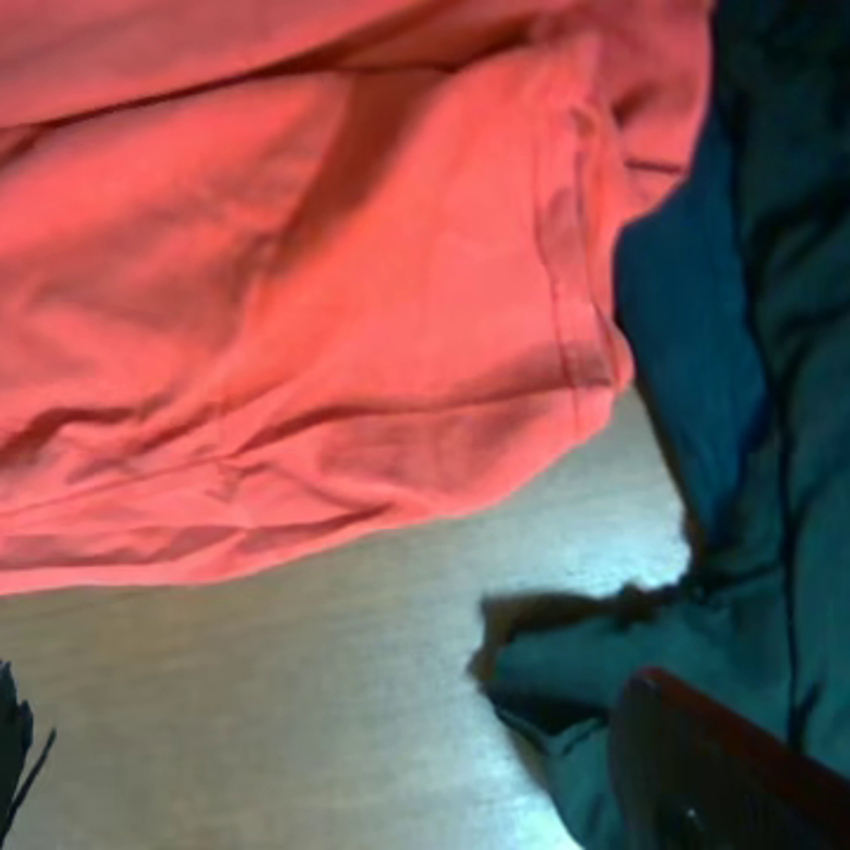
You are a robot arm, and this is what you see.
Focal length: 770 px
If the gripper's fingertips can go 10 centimetres, is the T-shirt at (119,279) close enough to reach in a straight line?
Answer: Nope.
Is the dark garment at (681,282) right or left of the gripper's fingertips from this viewpoint?
Answer: Right.
If the gripper travels 40 centimetres the way it's pointing, do its fingertips pass the point level with the dark garment at (681,282)?
Answer: Yep.
